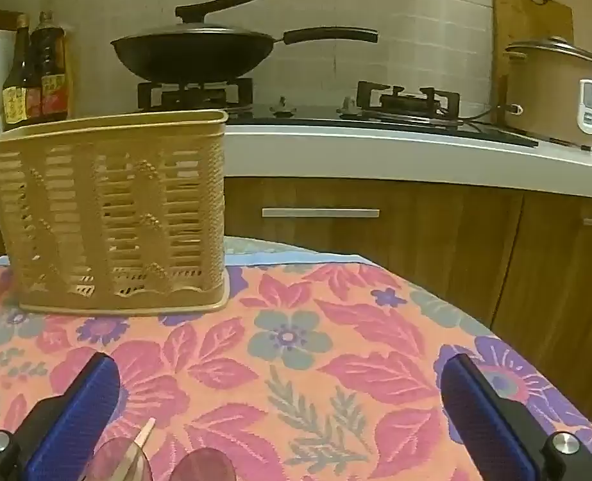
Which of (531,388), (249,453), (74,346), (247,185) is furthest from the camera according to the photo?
(247,185)

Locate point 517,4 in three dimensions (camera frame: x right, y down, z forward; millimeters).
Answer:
(664, -706, 884)

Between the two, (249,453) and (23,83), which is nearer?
(249,453)

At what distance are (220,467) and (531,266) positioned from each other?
0.571 meters

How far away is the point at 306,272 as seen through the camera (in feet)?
1.201

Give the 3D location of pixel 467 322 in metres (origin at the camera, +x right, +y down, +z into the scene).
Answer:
(0.143, 0.067, 0.299)

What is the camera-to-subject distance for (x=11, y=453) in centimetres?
5.2

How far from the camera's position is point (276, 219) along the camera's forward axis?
1.588ft

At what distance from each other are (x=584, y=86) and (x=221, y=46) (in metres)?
0.778

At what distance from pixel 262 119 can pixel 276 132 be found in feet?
0.273

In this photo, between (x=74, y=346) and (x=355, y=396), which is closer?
(x=355, y=396)

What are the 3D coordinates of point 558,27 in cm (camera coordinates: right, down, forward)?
(83.7, -68.1, 90.6)

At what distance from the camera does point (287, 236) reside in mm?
494

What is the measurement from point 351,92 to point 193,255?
0.850 m

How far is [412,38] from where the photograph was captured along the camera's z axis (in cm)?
94.4

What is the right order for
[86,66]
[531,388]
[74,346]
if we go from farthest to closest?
[86,66] > [74,346] > [531,388]

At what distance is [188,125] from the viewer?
0.787 feet

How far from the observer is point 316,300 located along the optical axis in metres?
0.324

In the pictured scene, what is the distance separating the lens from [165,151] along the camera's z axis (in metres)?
0.244

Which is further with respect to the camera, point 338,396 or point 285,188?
point 285,188

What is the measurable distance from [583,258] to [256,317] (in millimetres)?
597

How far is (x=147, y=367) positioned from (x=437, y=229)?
41.4cm

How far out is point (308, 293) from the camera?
332 mm
